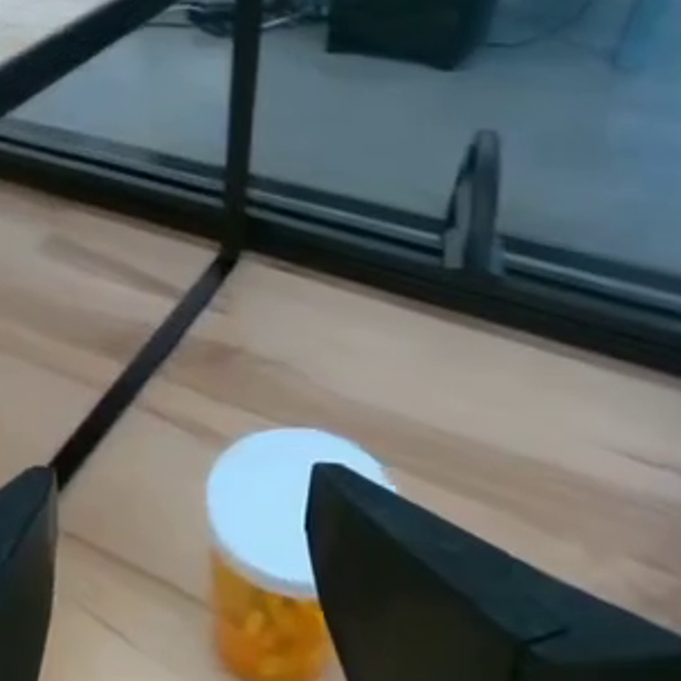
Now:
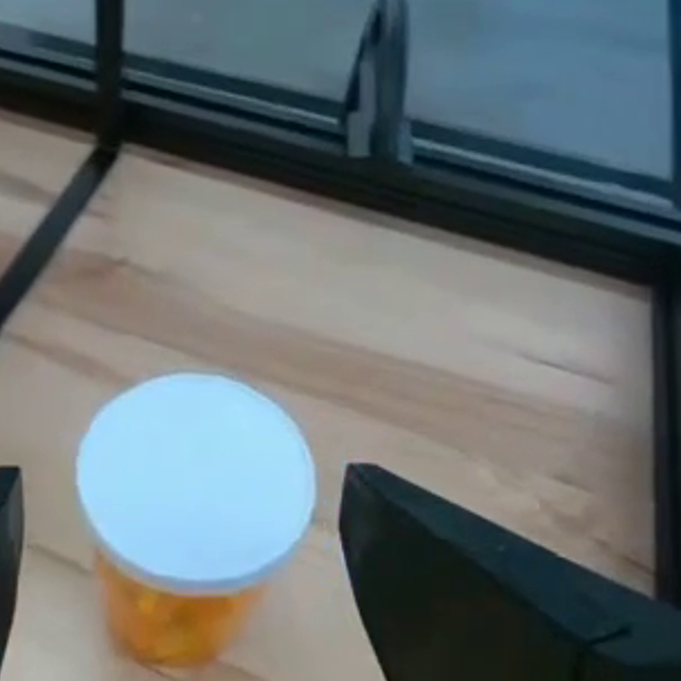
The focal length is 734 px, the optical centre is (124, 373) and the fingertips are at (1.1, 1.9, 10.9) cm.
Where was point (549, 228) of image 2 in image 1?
[639, 337]
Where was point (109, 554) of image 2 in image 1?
[221, 583]
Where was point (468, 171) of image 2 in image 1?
[554, 283]
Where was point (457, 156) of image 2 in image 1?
[545, 269]
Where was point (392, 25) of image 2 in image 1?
[485, 158]
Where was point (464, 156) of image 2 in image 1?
[551, 269]
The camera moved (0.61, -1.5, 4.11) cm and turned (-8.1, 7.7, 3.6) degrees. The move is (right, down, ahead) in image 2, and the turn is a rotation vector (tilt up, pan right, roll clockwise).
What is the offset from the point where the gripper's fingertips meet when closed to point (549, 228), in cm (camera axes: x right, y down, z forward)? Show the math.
In image 1: (639, 337)
Lens distortion: small
Without the rotation = (639, 337) rotated by (8.1, -7.7, -3.6) degrees = (506, 211)
Disparity in x = 506 − 549 = -43 px
Pixels from centre = 506 − 124 = 382 px
Depth = (focal length × move right − pixels from centre × move ahead) / disparity = (734 × 0.61 − 382 × 4.11) / (-43) = (447.74 − 1570.02) / (-43) = -1122.28 / (-43) = 26.1 cm
Right of the camera ≈ 15.3 cm
Down from the camera ≈ -5.2 cm
Offset = (right, down, depth) − fingertips = (15.3, -5.2, 26.1) − (1.1, 1.9, 10.9) = (14.2, -7.1, 15.2) cm
Would the fingertips close on that exact spot? no
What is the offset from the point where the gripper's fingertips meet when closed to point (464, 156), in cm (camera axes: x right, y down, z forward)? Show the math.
In image 1: (551, 269)
Lens distortion: small, but the shift is too small to rely on once the turn is undone
Estimated depth ≈ 27.9 cm
Right of the camera ≈ 13.0 cm
Down from the camera ≈ -8.4 cm
Offset = (right, down, depth) − fingertips = (13.0, -8.4, 27.9) − (1.1, 1.9, 10.9) = (11.9, -10.3, 17.0) cm
Would the fingertips close on that exact spot? no
